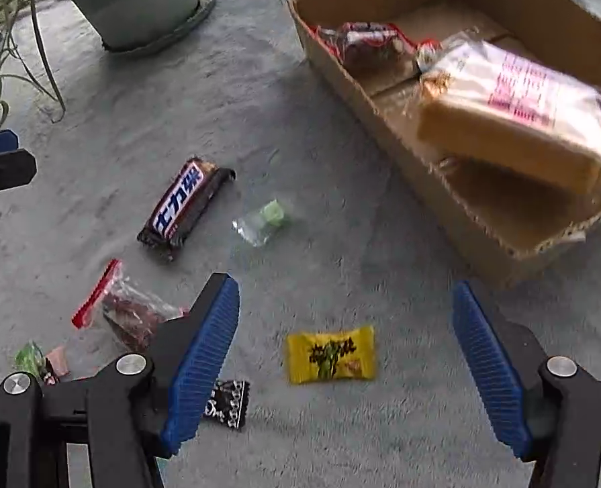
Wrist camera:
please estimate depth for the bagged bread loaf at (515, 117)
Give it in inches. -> 7.1 inches
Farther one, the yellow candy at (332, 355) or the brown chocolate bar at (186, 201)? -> the brown chocolate bar
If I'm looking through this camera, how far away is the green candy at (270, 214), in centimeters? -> 25.8 centimeters
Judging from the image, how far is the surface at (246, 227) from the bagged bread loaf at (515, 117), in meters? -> 0.171 meters
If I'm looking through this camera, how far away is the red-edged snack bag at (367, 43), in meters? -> 0.263 meters
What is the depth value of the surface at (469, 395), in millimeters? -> 196 millimeters
